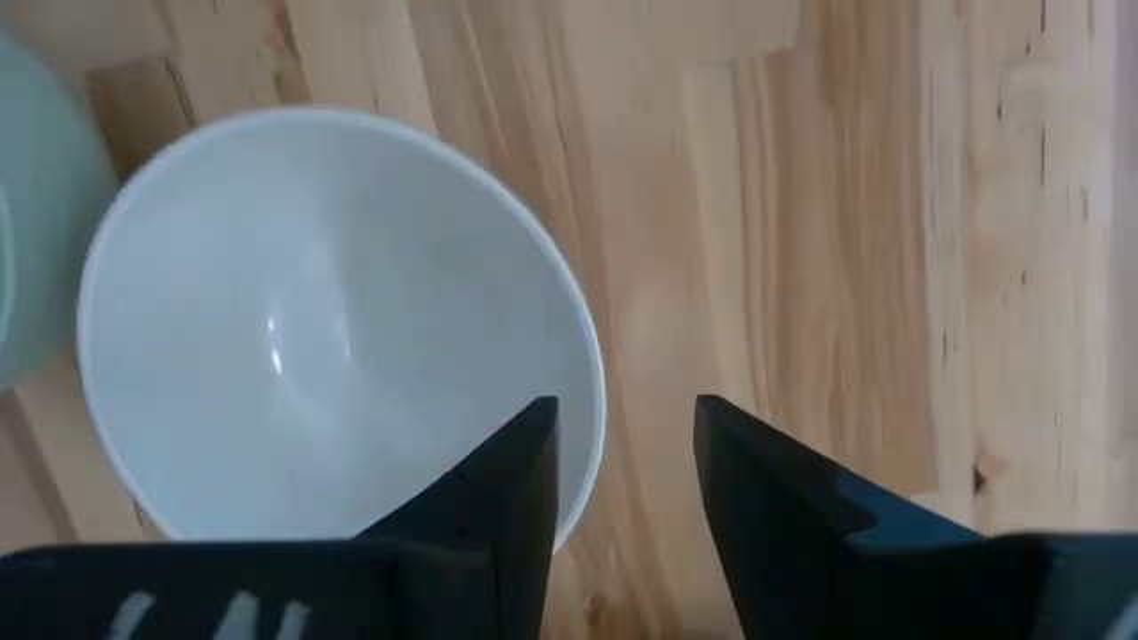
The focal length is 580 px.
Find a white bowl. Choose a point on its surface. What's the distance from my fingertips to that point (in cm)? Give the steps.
Where the fingertips would meet: pixel (635, 419), depth ~ 10.9 cm
White bowl: pixel (333, 313), depth ~ 21.8 cm
Ahead = object depth - fingertip depth = 21.8 - 10.9 = 10.9 cm
Right of the fingertips ~ -10.3 cm
Down from the fingertips ~ -2.1 cm
Total distance = sqrt(ahead**2 + right**2 + down**2) = sqrt(10.9**2 + (-10.3)**2 + (-2.1)**2) = 15.1 cm
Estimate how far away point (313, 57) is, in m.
0.212
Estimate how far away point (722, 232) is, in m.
0.214
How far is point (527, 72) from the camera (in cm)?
20.6
